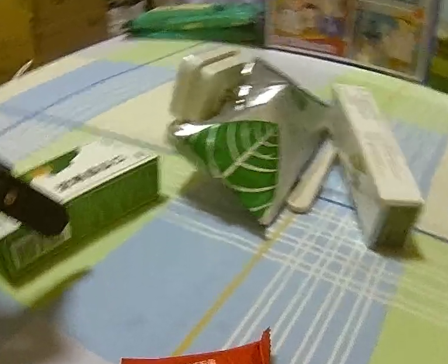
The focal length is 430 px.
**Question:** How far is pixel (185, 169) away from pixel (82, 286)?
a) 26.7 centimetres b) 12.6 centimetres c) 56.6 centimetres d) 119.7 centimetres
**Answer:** b

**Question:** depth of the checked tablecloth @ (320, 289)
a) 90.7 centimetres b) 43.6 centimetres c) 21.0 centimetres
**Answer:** c

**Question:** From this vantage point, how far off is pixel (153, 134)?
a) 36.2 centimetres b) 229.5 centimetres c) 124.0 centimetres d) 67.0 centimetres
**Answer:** a

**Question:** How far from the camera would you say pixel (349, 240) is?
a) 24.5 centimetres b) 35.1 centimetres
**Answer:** a

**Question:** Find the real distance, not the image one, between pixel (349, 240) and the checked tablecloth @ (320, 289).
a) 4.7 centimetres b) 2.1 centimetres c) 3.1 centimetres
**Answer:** a

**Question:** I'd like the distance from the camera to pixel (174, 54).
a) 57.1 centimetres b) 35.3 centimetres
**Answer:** a

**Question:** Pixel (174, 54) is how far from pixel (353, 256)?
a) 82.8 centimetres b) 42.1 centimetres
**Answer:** b

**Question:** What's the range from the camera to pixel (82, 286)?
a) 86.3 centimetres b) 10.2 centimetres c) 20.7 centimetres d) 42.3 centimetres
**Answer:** c

